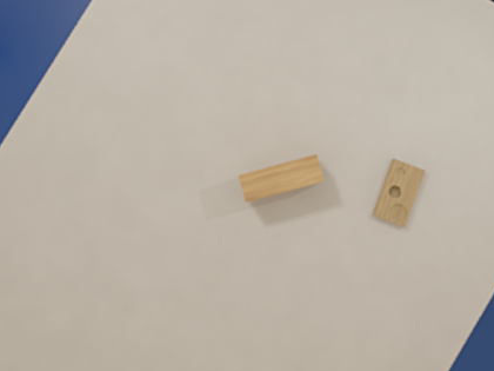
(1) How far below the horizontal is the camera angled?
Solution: 86°.
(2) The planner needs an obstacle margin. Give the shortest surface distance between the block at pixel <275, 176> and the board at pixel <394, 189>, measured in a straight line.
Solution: 9.8 centimetres.
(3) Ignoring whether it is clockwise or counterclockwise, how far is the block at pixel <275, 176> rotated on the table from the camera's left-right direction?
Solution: 15°.
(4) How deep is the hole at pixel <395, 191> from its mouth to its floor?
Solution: 1.2 centimetres.
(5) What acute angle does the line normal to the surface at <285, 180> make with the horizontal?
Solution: 90°.
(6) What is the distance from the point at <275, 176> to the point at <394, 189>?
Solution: 21.1 centimetres.
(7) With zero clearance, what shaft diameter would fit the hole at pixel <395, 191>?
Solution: 2.1 centimetres.
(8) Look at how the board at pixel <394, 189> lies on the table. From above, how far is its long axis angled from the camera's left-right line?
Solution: 69°.
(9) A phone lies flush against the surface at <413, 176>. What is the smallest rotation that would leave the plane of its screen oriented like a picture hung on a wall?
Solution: 90°.
